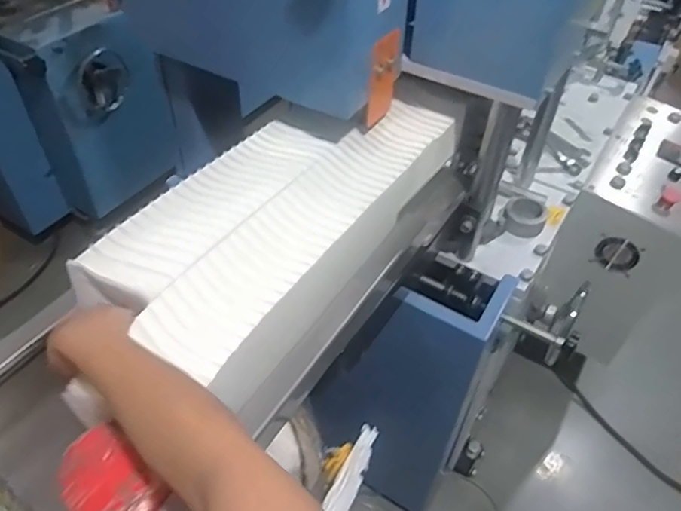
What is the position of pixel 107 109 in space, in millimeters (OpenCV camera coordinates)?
(-691, -432, 1620)

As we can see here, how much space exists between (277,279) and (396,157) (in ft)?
0.910

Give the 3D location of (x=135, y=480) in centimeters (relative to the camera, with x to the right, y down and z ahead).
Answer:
(-17.5, 19.2, 46.7)

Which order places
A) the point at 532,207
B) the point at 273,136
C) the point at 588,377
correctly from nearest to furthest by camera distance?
the point at 273,136 < the point at 532,207 < the point at 588,377

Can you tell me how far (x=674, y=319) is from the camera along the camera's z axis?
179.2cm

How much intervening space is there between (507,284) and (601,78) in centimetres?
87.6

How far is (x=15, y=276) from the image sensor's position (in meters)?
1.669

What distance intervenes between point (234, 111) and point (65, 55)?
31.39 inches

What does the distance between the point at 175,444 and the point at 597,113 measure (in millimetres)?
1303

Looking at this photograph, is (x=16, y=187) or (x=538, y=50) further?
(x=16, y=187)

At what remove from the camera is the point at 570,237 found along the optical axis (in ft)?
3.965

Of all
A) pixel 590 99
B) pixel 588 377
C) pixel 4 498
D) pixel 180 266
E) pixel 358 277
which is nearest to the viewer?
pixel 4 498

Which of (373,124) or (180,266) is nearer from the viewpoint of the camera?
(180,266)

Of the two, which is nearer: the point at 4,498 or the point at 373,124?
the point at 4,498

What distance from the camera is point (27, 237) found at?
1.714 metres

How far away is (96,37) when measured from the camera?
1492 mm

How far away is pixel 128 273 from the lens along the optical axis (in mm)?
589

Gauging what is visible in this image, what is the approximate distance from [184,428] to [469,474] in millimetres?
1153

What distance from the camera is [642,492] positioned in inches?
58.28

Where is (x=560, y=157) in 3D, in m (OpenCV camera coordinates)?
(0.482, -0.215, 1.196)

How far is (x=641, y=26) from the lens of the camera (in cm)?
236.6

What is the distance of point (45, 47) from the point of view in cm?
143.4

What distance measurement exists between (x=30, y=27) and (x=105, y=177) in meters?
0.465
